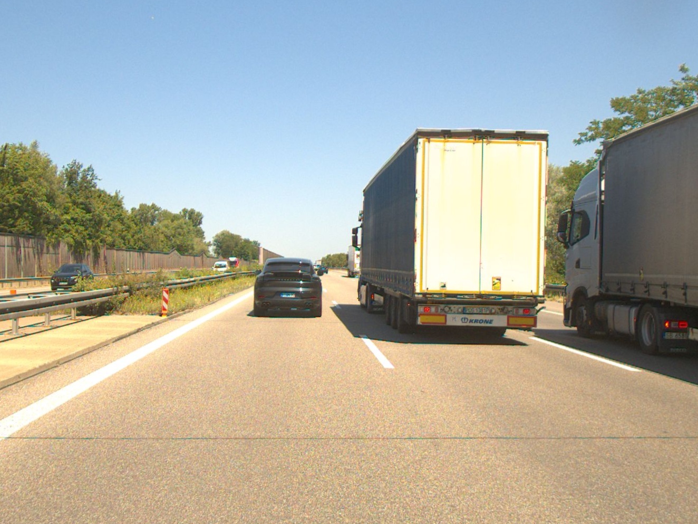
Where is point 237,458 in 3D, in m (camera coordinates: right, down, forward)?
(-0.87, 1.45, 6.58)

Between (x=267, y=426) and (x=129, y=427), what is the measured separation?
1.26 metres

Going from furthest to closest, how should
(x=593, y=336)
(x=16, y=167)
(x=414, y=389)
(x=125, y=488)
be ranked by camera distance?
1. (x=16, y=167)
2. (x=593, y=336)
3. (x=414, y=389)
4. (x=125, y=488)

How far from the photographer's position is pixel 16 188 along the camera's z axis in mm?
73423

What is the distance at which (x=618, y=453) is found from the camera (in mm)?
7117

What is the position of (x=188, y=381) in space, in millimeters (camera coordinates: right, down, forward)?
(-2040, 1440, 10715)

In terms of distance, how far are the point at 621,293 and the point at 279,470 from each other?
12926mm

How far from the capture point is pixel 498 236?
51.0ft

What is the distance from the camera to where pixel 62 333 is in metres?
15.7

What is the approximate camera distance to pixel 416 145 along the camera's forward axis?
16.7 meters

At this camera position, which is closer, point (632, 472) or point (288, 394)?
point (632, 472)

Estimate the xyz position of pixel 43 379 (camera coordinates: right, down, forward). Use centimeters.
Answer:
(-387, 142, 1061)

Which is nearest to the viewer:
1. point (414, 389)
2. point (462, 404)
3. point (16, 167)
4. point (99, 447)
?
point (99, 447)

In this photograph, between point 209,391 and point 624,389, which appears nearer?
point 209,391

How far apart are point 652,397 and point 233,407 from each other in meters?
4.88

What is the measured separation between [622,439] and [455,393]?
2.71m

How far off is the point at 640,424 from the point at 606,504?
114 inches

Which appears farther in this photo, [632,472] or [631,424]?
[631,424]

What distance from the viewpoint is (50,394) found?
951cm

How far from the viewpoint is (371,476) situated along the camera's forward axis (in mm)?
6141

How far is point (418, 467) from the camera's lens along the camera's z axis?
6443 mm

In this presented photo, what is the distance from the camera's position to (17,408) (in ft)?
27.8

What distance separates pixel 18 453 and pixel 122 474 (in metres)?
1.10
